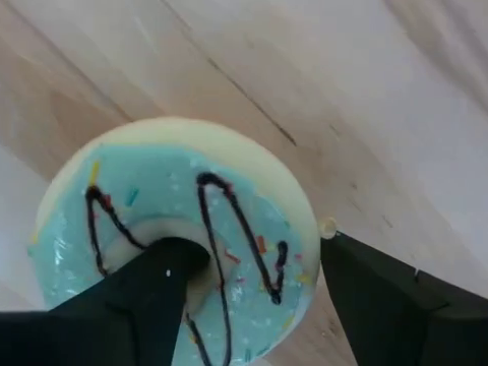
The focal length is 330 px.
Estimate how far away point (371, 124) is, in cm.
10.4
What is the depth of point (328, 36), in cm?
9.6
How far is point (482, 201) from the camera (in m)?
0.113
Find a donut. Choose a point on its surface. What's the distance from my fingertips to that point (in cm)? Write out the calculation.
Where the fingertips would meet: pixel (255, 242), depth ≈ 10.9 cm
Donut: pixel (172, 177), depth ≈ 8.0 cm
Ahead = object depth − fingertip depth = 8.0 − 10.9 = -2.9 cm
Right of the fingertips ≈ -2.3 cm
Down from the fingertips ≈ -2.1 cm
Total distance = √(ahead² + right² + down²) = √((-2.9)² + (-2.3)² + (-2.1)²) = 4.3 cm
